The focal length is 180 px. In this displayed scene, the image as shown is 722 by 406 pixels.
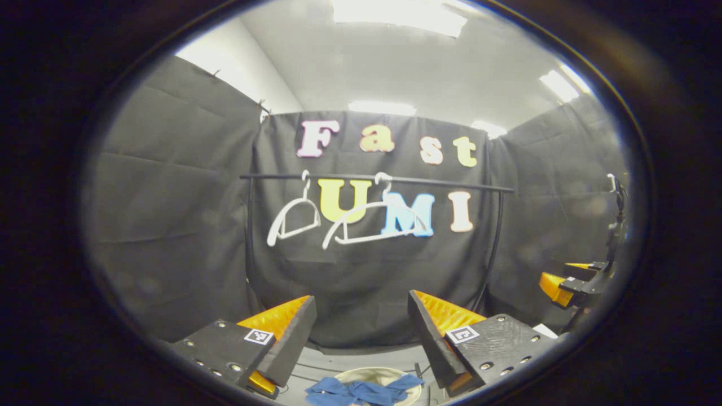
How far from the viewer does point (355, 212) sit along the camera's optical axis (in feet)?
3.59

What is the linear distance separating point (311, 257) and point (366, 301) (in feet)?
1.59

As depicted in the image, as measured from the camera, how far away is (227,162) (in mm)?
906

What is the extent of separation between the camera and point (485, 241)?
1069 millimetres

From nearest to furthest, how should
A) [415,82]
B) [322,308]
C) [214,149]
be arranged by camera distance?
[214,149], [322,308], [415,82]

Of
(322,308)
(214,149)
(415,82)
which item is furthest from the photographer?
(415,82)

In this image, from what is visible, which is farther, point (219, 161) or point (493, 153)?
point (493, 153)

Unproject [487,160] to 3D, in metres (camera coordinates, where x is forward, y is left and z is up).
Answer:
(1.084, -0.969, 0.396)

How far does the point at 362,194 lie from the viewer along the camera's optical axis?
1.13m

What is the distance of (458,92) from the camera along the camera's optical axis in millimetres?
1772

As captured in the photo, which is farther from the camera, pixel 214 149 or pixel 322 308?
pixel 322 308

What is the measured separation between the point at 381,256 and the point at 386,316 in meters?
0.52

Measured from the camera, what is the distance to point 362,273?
1.04m

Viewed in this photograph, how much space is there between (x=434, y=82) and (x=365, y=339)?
10.838ft

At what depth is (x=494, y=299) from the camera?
2.685 ft

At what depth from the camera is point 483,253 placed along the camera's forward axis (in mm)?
1066

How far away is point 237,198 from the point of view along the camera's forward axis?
39.10 inches

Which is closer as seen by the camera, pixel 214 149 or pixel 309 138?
pixel 214 149

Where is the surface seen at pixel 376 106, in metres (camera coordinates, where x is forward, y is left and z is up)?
(2.406, -0.255, 1.758)

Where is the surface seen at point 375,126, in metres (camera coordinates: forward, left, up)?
(1.197, -0.115, 0.666)

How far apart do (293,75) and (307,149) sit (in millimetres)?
2020

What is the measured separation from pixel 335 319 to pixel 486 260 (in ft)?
3.90

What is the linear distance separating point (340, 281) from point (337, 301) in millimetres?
178
